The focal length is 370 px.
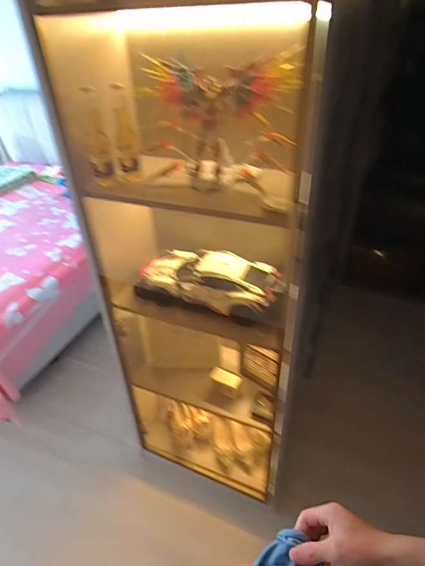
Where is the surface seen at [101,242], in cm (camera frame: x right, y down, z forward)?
(-38.4, -13.9, 126.4)

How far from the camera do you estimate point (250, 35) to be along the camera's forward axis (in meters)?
0.68

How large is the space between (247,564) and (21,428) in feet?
3.33

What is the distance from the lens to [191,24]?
0.86 m

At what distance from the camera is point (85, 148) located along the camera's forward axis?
2.950 ft

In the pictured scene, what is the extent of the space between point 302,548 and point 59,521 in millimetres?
1183

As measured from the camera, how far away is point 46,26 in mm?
1040

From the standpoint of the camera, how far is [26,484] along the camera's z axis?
1395 millimetres

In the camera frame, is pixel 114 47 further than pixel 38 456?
No

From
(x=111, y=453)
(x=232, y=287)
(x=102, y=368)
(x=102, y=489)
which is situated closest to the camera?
(x=232, y=287)

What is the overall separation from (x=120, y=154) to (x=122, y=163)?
0.02 m

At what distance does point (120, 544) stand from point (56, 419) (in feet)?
1.87

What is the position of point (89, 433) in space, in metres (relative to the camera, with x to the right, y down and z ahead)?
(-0.531, 0.651, 1.583)

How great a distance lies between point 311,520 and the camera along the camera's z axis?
1.678 feet

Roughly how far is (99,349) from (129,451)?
0.54 meters

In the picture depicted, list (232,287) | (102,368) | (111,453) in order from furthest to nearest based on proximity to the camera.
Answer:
(102,368) → (111,453) → (232,287)

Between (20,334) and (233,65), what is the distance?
4.146 feet

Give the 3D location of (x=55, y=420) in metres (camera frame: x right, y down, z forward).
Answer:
(-0.677, 0.594, 1.573)

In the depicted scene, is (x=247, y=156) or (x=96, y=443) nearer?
(x=247, y=156)

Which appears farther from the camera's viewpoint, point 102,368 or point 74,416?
point 102,368

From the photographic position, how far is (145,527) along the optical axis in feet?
4.22

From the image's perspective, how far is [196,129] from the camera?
0.88 metres

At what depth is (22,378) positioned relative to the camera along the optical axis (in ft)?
5.04
